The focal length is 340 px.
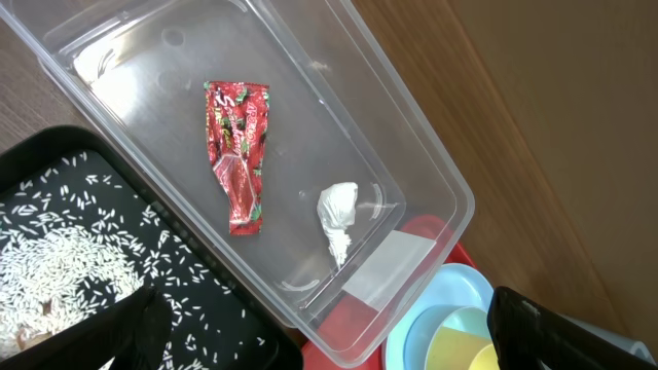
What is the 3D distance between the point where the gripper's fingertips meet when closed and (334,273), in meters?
0.258

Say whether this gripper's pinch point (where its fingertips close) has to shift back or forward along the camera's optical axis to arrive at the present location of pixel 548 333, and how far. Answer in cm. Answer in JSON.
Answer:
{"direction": "back", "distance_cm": 2.6}

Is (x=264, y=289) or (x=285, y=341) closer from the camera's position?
(x=264, y=289)

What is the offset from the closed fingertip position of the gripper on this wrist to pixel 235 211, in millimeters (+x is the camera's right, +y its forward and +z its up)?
(-81, 197, 12)

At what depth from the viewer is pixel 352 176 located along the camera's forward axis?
36.5 centimetres

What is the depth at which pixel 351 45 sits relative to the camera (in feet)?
0.917

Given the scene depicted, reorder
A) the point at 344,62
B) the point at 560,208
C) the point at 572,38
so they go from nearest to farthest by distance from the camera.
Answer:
the point at 344,62, the point at 572,38, the point at 560,208

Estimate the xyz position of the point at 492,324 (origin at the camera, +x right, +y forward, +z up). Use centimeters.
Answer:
(4.6, 9.3, -3.9)

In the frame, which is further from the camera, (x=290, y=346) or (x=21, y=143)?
(x=290, y=346)

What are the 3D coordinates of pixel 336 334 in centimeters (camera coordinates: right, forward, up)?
(0.6, 27.6, -12.3)

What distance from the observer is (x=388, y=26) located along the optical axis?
0.403 metres

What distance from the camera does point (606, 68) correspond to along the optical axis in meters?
0.373

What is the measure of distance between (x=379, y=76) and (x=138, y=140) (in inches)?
8.16

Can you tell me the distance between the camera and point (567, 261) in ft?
1.788

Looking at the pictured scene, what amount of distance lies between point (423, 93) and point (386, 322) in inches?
11.39

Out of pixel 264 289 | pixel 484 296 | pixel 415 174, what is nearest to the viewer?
pixel 264 289

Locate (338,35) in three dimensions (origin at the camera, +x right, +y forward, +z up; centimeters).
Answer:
(0.8, 28.3, 12.8)

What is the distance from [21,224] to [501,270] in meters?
0.529

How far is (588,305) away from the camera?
22.31 inches

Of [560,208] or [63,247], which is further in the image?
[560,208]

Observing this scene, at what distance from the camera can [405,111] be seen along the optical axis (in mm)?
284

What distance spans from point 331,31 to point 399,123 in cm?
9.9

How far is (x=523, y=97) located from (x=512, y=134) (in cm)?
5.9

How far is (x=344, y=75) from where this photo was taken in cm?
31.7

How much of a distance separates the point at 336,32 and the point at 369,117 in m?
0.087

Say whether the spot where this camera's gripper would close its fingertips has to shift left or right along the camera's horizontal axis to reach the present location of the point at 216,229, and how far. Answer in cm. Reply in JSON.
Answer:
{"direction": "left", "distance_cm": 10.0}

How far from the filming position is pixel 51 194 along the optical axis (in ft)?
0.806
